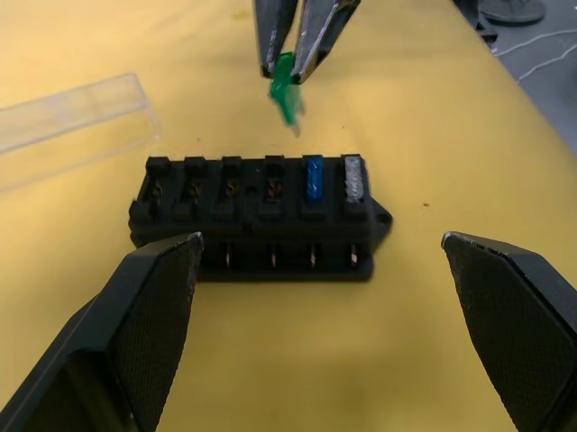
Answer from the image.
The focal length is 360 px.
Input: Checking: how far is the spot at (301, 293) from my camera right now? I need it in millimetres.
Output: 149
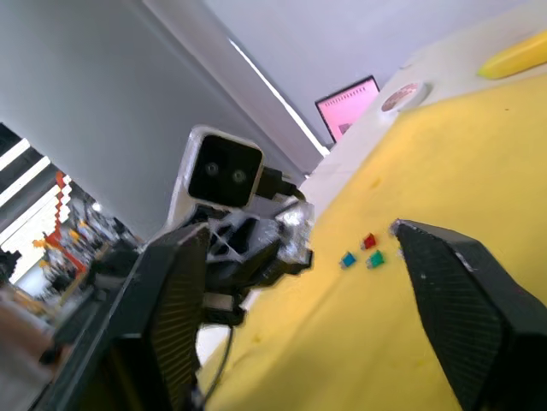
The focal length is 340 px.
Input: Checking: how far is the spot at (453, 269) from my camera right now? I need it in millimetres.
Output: 73
